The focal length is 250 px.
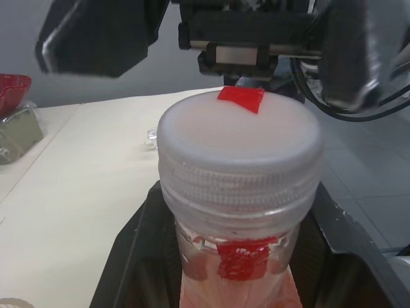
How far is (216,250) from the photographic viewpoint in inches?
2.24

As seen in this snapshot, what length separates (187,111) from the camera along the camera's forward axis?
6.3 centimetres

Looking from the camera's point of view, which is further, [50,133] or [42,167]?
[50,133]

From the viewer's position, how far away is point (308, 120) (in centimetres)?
6.1

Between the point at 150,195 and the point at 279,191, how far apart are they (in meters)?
0.04

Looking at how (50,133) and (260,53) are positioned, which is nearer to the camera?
(260,53)

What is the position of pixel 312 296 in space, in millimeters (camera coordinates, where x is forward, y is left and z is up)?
(61, -26, -35)

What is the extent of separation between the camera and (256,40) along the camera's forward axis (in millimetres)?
105

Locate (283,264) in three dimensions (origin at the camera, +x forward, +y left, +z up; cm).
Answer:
(6.3, -1.9, -2.8)

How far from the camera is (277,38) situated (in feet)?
0.34

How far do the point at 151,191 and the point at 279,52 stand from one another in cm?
7.8

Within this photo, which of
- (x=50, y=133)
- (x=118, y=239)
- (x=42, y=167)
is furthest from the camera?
(x=50, y=133)

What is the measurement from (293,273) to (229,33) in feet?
0.30

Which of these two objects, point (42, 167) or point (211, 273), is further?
point (42, 167)

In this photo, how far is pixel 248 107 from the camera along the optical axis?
6.3 centimetres

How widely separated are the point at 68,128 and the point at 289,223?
579 mm

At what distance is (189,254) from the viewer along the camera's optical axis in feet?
0.21

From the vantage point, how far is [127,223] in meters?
0.06

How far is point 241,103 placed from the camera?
0.06m

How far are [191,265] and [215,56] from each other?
88 mm

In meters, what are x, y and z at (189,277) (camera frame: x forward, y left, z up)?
(0.068, 0.004, -0.033)

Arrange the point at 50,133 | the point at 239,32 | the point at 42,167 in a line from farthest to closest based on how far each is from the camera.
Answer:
1. the point at 50,133
2. the point at 42,167
3. the point at 239,32

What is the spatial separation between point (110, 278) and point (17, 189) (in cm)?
40.5
